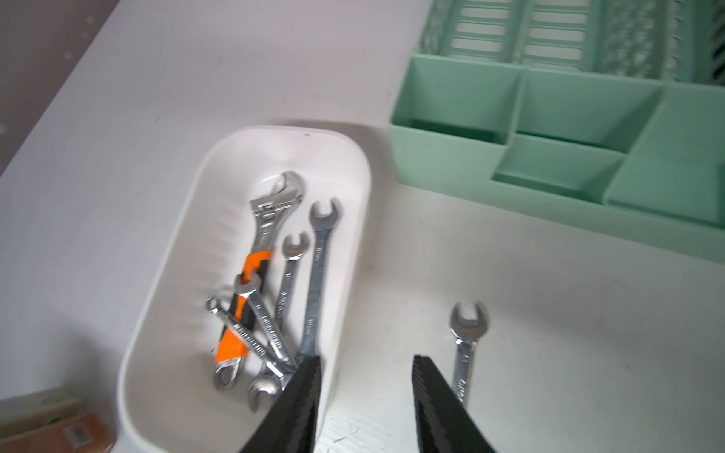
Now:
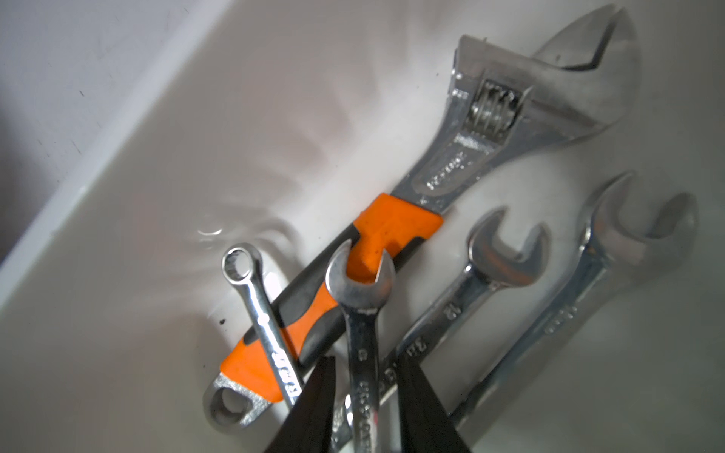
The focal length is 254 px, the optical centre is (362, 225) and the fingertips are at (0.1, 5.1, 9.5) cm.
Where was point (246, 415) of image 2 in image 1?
[232, 376]
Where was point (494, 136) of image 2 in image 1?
[271, 219]
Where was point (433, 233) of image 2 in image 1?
[269, 257]
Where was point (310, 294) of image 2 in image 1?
[237, 300]
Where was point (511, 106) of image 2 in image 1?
[271, 209]
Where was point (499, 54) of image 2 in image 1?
[261, 199]
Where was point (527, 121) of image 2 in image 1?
[277, 210]
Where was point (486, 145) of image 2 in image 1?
[271, 222]
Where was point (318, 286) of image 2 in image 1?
[238, 295]
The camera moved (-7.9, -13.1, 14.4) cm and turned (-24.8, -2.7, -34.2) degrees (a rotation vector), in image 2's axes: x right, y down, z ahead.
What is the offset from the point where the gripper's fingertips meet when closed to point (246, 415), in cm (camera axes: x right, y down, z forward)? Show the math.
Match in image 1: (232, 376)
Lens distortion: small
Without the rotation = (232, 376) rotated by (24.8, 2.7, 34.2) degrees = (230, 174)
Shift in y = 174 - 415 = -241 px
Pixels from centre = 174 - 225 = -51 px
Depth = (focal length * move down - pixels from centre * move ahead) / shift = (254 * (-13.1) - (-51) * 14.4) / (-241) = (-3327.4 - (-734.4)) / (-241) = -2593 / (-241) = 10.8 cm
Right of the camera: about -5.0 cm
Down from the camera: about 7.5 cm
Offset = (right, down, depth) - fingertips = (-5.0, 7.5, 10.8) - (0.1, 5.1, 9.5) = (-5.1, 2.4, 1.3) cm
Between the fingers? no
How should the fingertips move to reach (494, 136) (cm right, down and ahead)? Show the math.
Match in image 1: (271, 219)
Lens distortion: small
Without the rotation = (271, 219) rotated by (24.8, 2.7, 34.2) degrees = (328, 51)
Shift in x = 328 - 494 = -166 px
Pixels from centre = 328 - 362 = -34 px
Depth = (focal length * move right - pixels from centre * move ahead) / shift = (254 * (-7.9) - (-34) * 14.4) / (-166) = (-2006.6 - (-489.6)) / (-166) = -1517 / (-166) = 9.1 cm
Right of the camera: about 4.8 cm
Down from the camera: about -3.0 cm
Offset = (right, down, depth) - fingertips = (4.8, -3.0, 9.1) - (0.1, 5.1, 9.5) = (4.7, -8.1, -0.4) cm
Between the fingers? no
